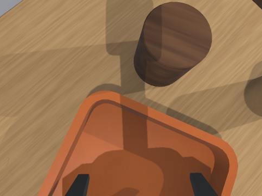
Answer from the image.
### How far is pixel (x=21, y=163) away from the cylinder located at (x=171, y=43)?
12.4 centimetres

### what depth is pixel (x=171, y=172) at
14.5 centimetres

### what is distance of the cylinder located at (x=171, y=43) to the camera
11.3 centimetres

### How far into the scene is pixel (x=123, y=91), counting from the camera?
15.4 centimetres

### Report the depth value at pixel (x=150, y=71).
13.1 centimetres

